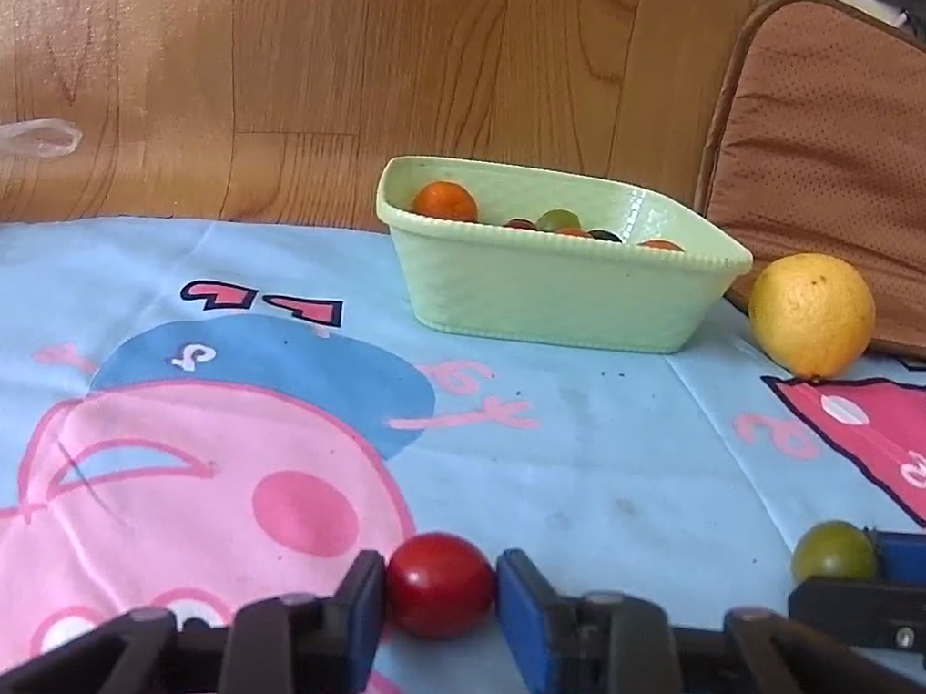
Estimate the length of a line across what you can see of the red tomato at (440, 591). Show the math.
Real size ≈ 2.4 cm
Endpoints: (440, 533), (440, 637)
Size in pixels = 637 − 533 = 104 px
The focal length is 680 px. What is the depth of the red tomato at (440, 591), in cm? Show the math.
Depth = focal length × real size / size in pixels = 680 × 2.4 / 104 = 15.7 cm
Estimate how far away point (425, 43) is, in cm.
40.0
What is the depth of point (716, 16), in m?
0.389
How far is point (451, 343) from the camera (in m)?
0.285
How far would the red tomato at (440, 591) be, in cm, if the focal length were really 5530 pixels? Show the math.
Depth = focal length × real size / size in pixels = 5530 × 2.4 / 104 = 127.6 cm
